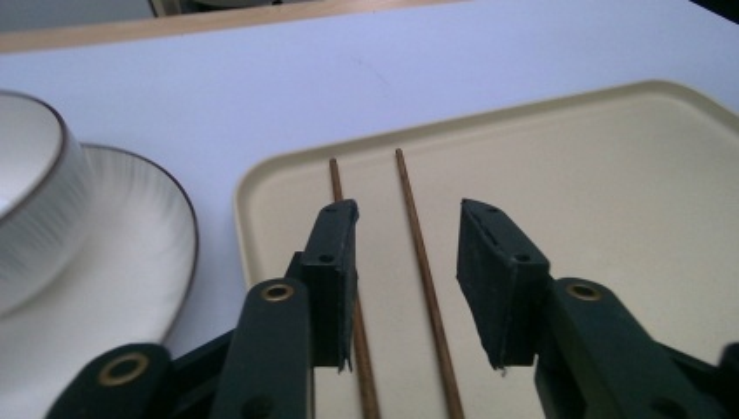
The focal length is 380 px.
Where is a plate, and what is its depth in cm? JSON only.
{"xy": [107, 308], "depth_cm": 18.0}
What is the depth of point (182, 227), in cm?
19.4
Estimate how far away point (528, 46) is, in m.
0.37
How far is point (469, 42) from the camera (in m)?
0.38
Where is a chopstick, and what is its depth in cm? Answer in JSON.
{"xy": [429, 292], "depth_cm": 19.4}
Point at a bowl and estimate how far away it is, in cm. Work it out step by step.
Position in the image: (44, 135)
Edge pixels: (47, 105), (47, 285)
Span in pixels = 285 - 105 = 180 px
Real span ≈ 8.1 cm
Distance = focal length * real span / span in pixels = 380 * 8.1 / 180 = 17.1 cm
